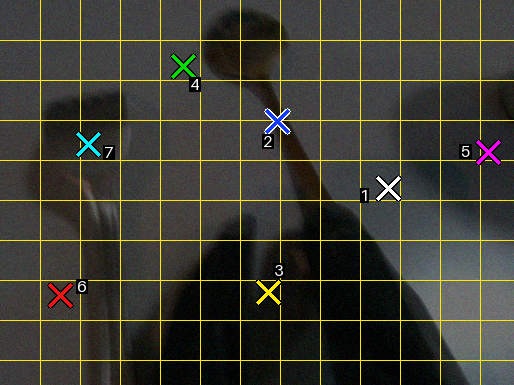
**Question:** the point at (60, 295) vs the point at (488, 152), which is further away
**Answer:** point at (488, 152)

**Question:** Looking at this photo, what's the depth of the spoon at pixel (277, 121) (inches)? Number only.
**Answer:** 5.4

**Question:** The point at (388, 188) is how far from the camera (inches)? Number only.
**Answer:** 4.9

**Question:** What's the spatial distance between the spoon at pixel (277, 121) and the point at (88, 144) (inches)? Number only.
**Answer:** 2.8

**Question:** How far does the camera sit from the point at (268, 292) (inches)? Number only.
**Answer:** 4.0

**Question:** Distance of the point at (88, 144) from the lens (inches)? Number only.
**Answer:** 4.5

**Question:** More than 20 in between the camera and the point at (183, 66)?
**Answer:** Nope.

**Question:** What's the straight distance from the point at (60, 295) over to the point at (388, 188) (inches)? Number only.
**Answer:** 4.6

